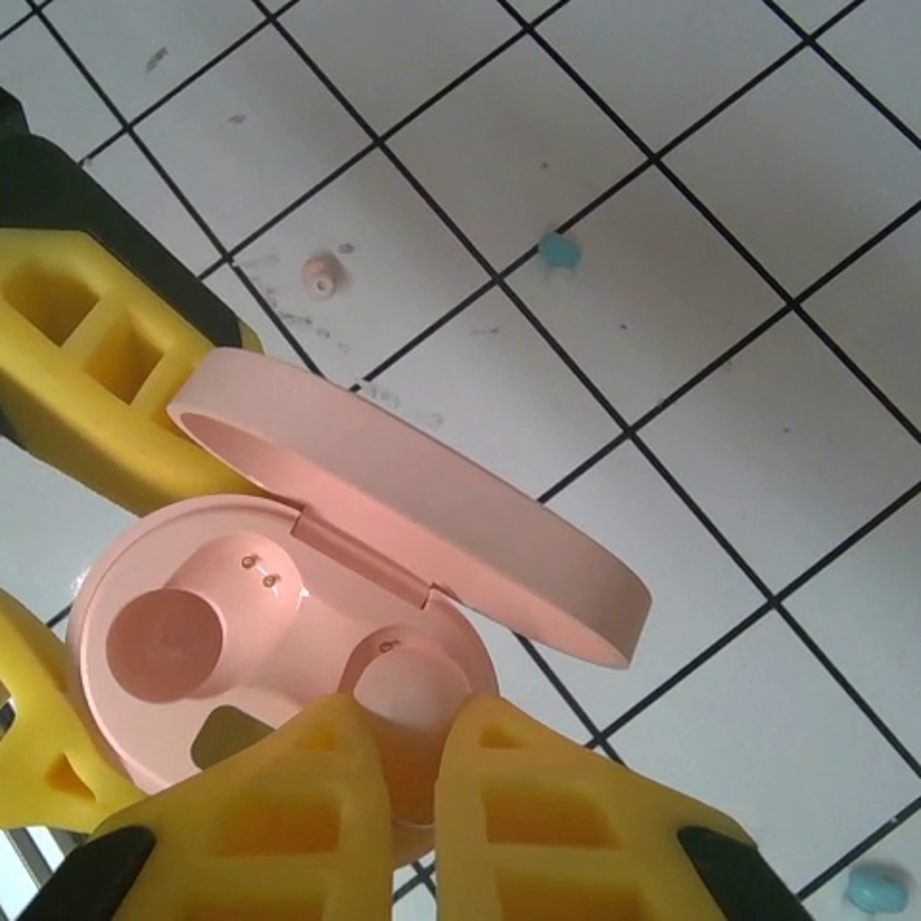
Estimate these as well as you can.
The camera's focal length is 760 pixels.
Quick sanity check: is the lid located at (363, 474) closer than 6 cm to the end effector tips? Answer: Yes.
